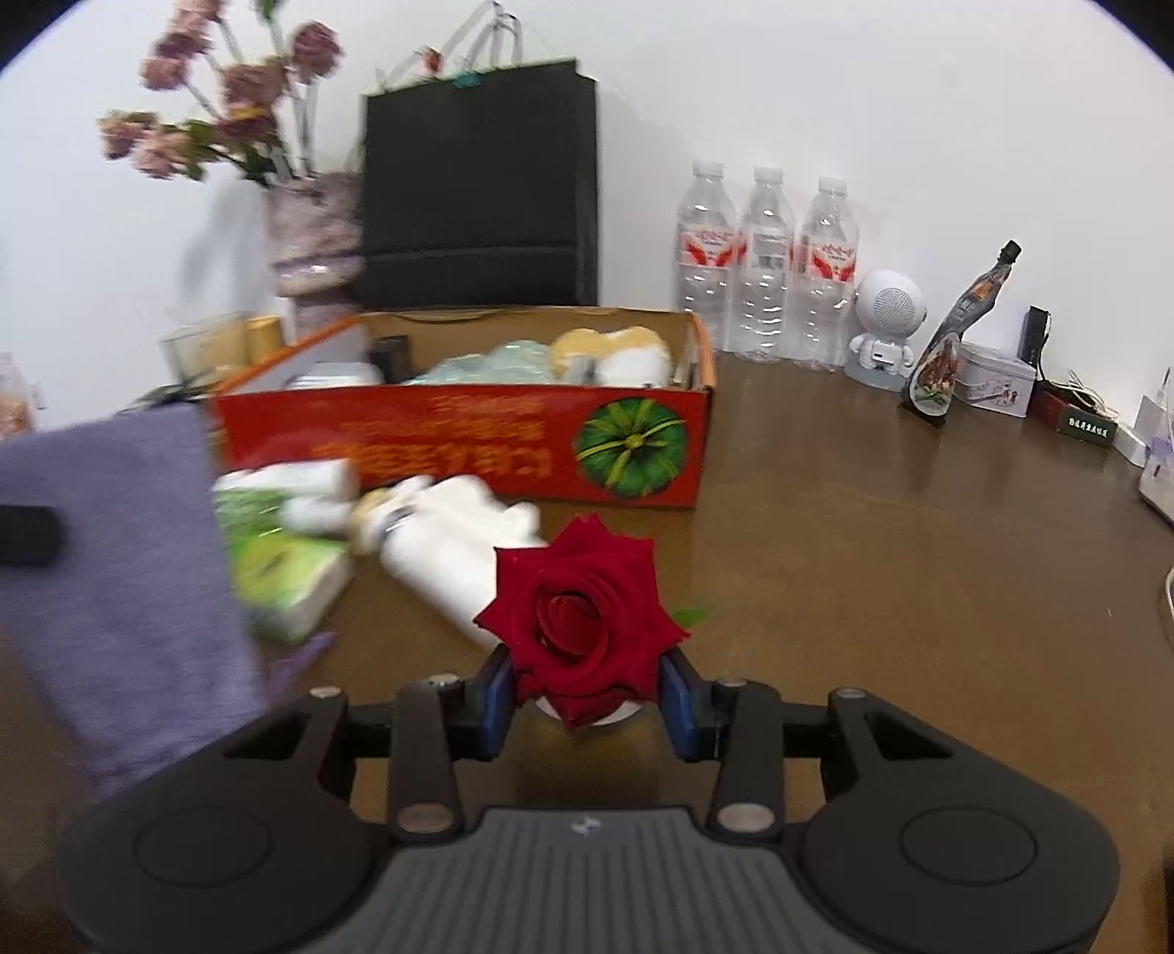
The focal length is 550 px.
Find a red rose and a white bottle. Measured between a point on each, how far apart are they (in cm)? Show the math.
Red rose: at (577, 610), depth ≈ 12.8 cm
White bottle: at (706, 210), depth ≈ 49.7 cm
Difference across the image ≈ 37.6 cm
Depth difference = 49.7 - 12.8 = 36.9 cm
Distance = sqrt(difference across the image^2 + depth difference^2) = sqrt(37.6^2 + 36.9^2) = 52.7 cm
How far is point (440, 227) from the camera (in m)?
0.483
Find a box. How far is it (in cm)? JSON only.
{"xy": [523, 439], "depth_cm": 28.5}
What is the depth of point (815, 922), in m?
0.038
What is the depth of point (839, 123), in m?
0.432
